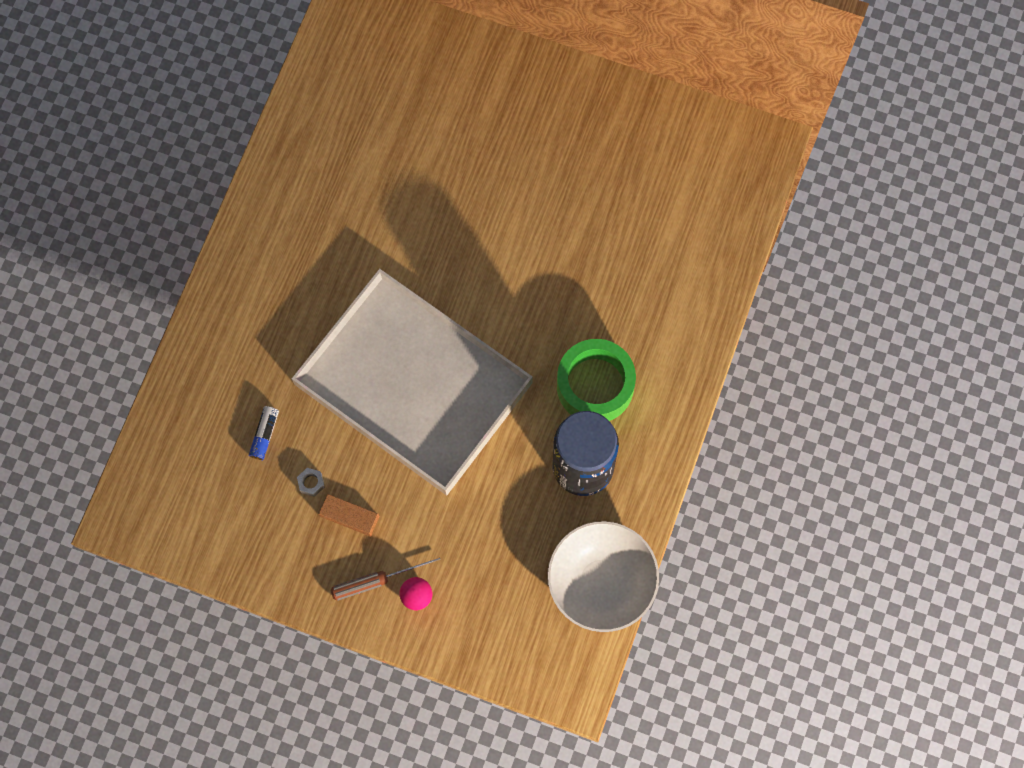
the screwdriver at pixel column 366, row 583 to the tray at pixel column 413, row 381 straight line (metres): 0.28
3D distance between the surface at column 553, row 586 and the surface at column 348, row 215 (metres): 0.60
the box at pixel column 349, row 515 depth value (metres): 2.24
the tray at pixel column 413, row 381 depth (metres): 2.31
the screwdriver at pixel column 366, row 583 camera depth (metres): 2.22
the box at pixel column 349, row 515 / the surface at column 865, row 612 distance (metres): 1.01
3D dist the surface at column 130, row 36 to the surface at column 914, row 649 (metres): 1.76
